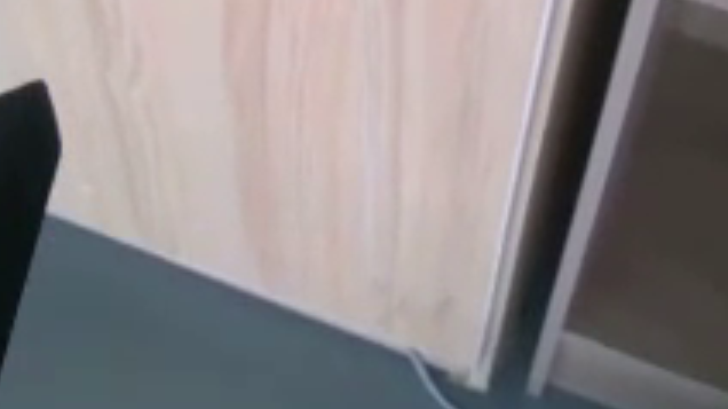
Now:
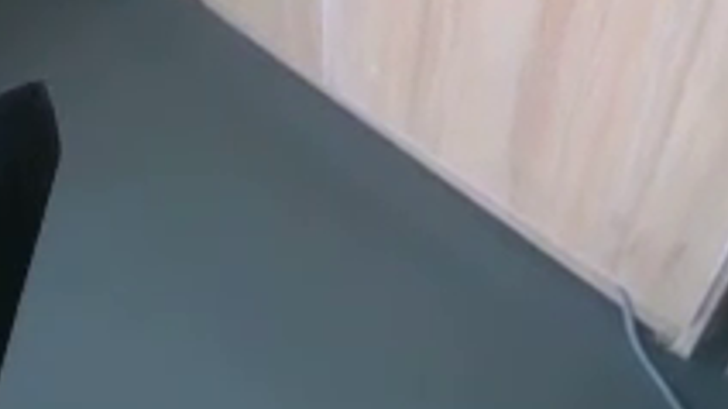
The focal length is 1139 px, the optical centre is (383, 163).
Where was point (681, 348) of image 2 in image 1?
[477, 382]
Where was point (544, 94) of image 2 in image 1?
[265, 183]
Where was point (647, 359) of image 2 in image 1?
[446, 401]
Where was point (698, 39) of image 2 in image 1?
[400, 106]
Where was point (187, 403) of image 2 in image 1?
out of view
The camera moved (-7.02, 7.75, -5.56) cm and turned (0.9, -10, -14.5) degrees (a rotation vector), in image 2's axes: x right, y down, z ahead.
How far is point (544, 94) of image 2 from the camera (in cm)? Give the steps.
Same point in image 1: (265, 183)
Lens distortion: small
Corrected for the turn = (265, 183) rotated by (-0.9, 10, 14.5) degrees = (459, 196)
Disparity in y = 196 - 94 = 102 px
Pixels from centre = 196 - 163 = 33 px
Depth = (focal length * move down - pixels from centre * move ahead) / disparity = (1139 * 7.75 - 33 * (-5.56)) / 102 = (8827.25 - (-183.48)) / 102 = 9010.73 / 102 = 88.3 cm
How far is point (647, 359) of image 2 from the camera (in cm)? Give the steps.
Same point in image 1: (446, 401)
Lens distortion: small
Corrected for the turn = (446, 401) rotated by (-0.9, 10, 14.5) degrees = (582, 459)
Disparity in y = 459 - 359 = 100 px
Pixels from centre = 459 - 163 = 296 px
Depth = (focal length * move down - pixels from centre * move ahead) / disparity = (1139 * 7.75 - 296 * (-5.56)) / 100 = (8827.25 - (-1645.76)) / 100 = 10473.01 / 100 = 104.7 cm
